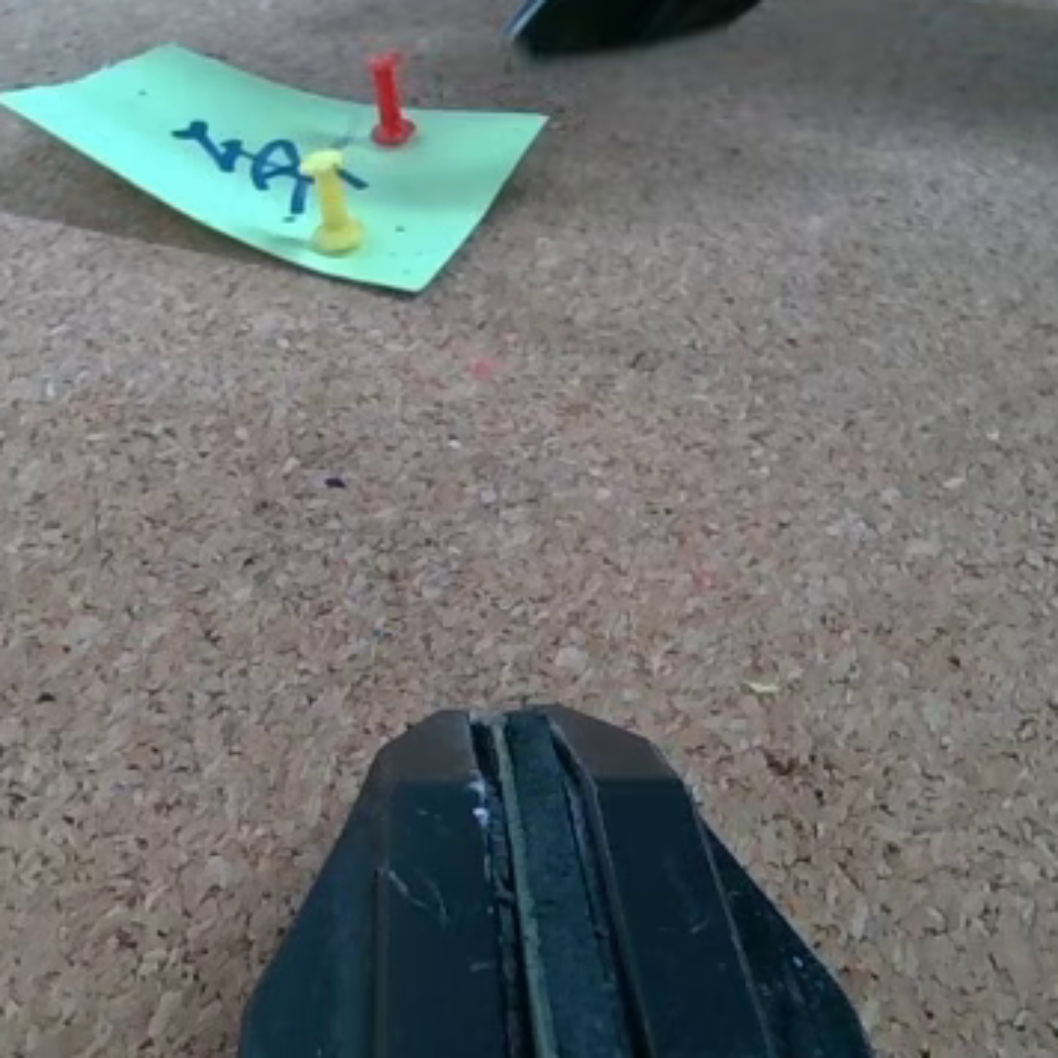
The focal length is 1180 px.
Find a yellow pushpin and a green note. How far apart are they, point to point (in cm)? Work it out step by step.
Yellow pushpin: at (340, 236), depth ≈ 17.3 cm
Green note: at (206, 135), depth ≈ 19.2 cm
Offset across the image ≈ 3.3 cm
Depth offset = 19.2 - 17.3 = 1.9 cm
Straight-line distance = √(offset across the image² + depth offset²) = √(3.3² + 1.9²) = 3.8 cm
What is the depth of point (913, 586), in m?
0.13
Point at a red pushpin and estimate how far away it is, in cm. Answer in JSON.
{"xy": [390, 132], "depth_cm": 19.4}
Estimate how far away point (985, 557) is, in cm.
13.2
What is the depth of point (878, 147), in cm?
19.9
